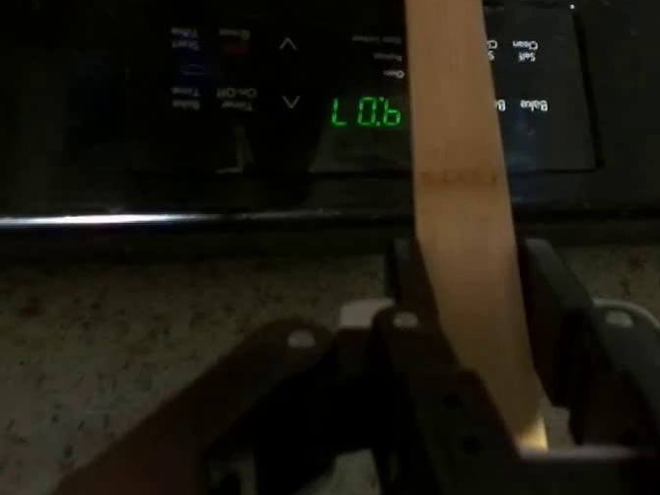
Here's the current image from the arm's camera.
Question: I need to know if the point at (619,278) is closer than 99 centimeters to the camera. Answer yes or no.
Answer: yes

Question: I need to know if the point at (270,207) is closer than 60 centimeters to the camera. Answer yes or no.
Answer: yes

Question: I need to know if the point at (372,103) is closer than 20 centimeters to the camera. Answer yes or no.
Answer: no

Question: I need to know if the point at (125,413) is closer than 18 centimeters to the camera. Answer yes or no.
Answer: no

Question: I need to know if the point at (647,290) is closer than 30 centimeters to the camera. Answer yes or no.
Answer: no

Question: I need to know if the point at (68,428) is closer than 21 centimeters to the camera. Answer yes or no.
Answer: no

